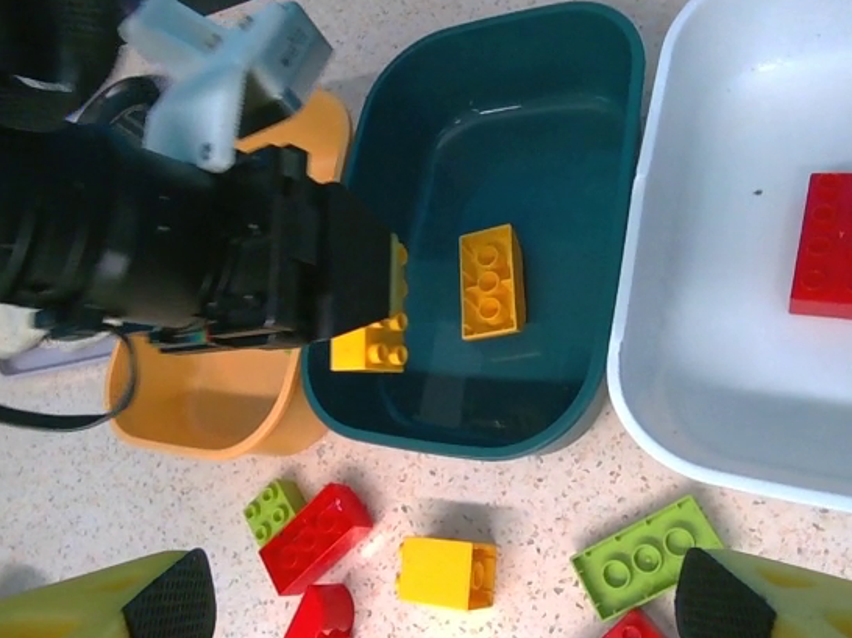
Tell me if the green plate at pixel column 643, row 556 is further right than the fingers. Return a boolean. True
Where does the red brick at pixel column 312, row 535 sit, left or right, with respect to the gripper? left
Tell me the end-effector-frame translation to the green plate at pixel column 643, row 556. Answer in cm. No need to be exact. 9 right, 13 down, 14 forward
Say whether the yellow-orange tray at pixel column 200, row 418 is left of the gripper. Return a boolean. True
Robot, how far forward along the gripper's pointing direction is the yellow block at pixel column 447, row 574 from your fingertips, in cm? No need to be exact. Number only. 15
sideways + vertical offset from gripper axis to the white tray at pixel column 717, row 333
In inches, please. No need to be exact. 5 right, 2 down
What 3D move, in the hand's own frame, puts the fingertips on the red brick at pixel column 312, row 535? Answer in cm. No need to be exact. 7 left, 18 down, 20 forward
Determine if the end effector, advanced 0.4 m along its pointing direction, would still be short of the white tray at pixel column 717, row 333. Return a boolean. False
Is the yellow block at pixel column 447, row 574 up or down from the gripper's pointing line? down
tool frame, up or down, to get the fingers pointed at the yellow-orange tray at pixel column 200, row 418 down
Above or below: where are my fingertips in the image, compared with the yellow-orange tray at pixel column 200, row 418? Below
